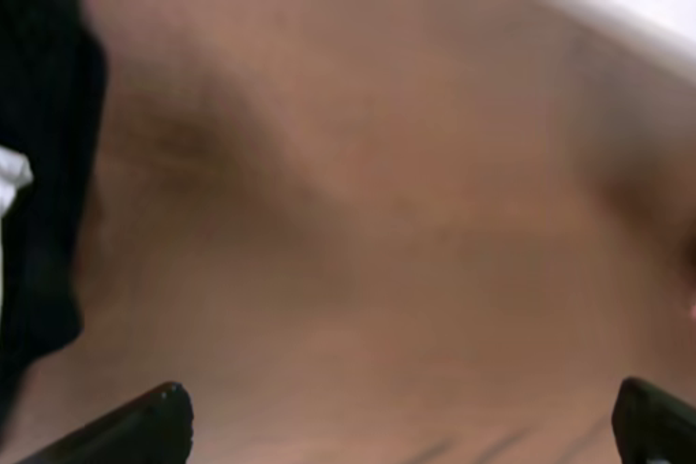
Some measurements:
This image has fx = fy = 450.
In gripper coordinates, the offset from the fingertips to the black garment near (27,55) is 179 mm left, 62 mm up and 163 mm forward.
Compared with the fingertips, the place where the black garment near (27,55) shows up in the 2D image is higher.
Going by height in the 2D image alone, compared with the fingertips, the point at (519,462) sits lower.
